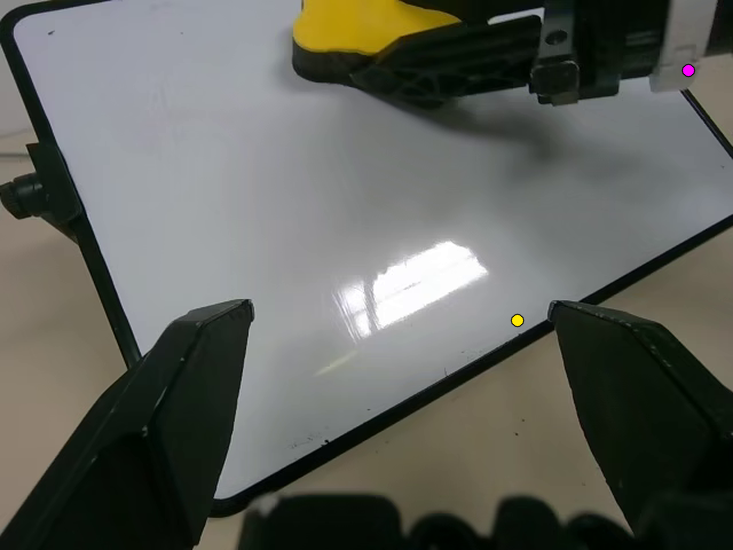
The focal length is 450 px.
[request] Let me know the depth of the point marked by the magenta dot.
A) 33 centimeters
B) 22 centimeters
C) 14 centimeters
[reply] C)
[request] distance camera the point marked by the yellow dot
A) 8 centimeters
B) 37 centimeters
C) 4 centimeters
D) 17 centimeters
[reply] D)
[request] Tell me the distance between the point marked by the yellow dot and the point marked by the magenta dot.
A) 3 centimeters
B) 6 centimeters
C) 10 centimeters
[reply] C)
